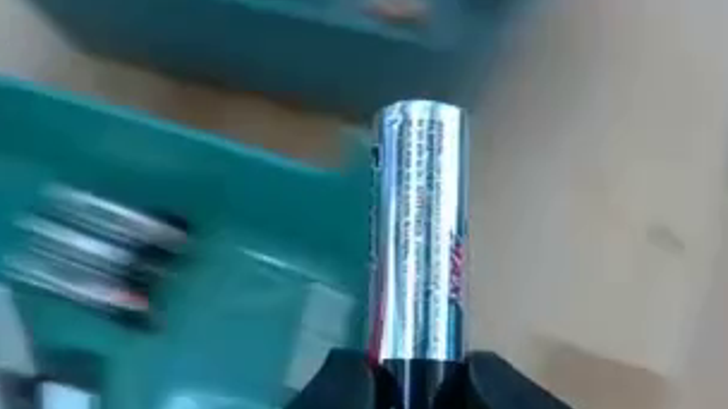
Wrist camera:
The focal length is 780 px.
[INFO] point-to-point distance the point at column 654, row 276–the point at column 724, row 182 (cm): 4.4
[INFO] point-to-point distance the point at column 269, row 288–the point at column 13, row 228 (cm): 9.8
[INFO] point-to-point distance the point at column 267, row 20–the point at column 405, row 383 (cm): 16.1
